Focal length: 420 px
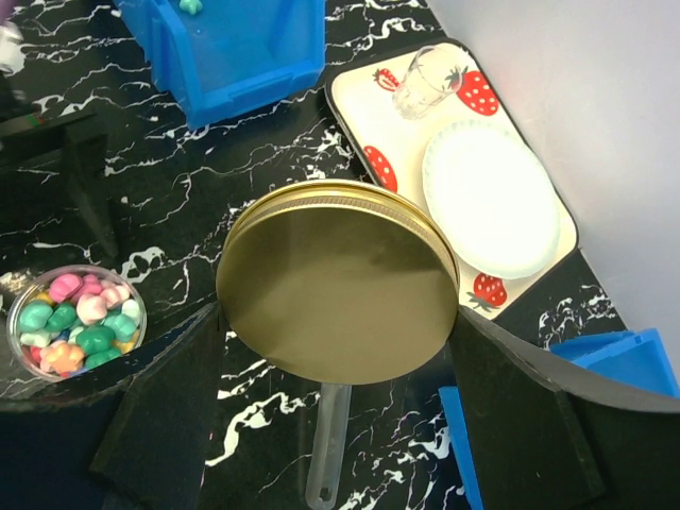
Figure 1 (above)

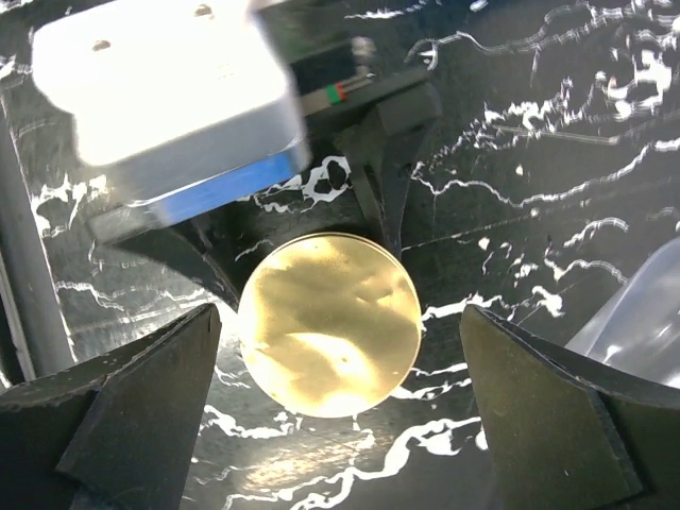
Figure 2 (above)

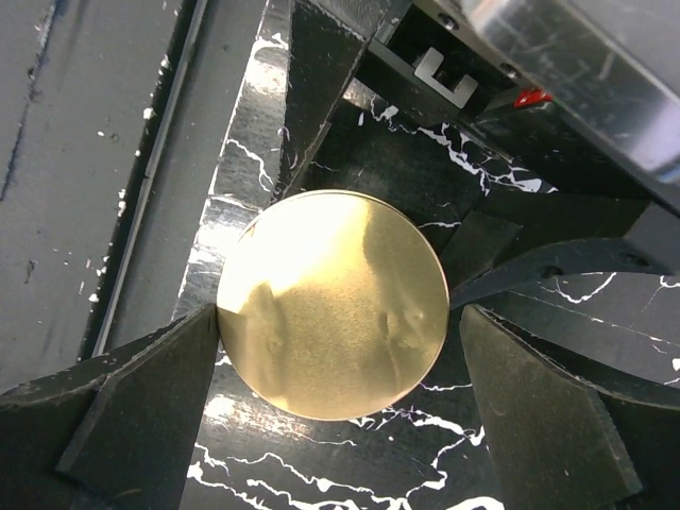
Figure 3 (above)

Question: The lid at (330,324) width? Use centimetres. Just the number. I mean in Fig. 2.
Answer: 8.0

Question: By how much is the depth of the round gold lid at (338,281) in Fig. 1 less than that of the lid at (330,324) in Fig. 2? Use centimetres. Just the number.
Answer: 5.1

